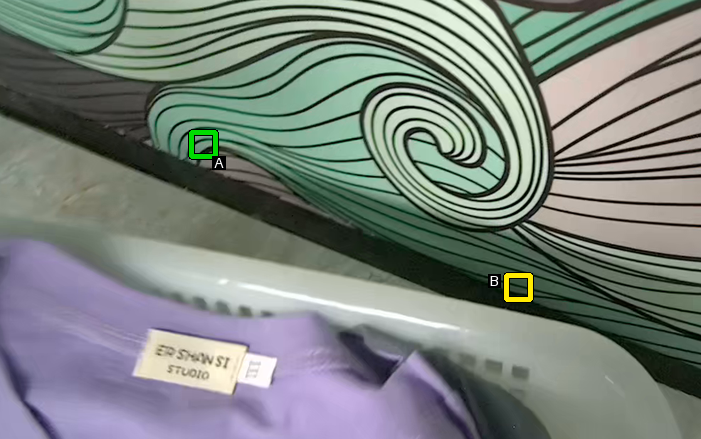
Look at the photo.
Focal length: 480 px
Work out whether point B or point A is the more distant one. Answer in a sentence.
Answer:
Point A is the farther one.
